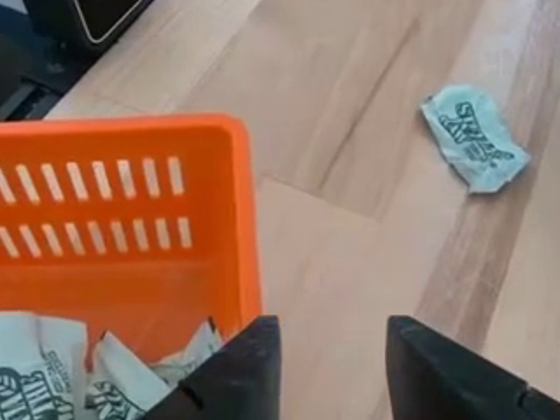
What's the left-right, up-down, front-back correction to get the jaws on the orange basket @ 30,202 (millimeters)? To get to the orange basket @ 30,202: 83 millimetres to the left, 9 millimetres up and 64 millimetres forward.
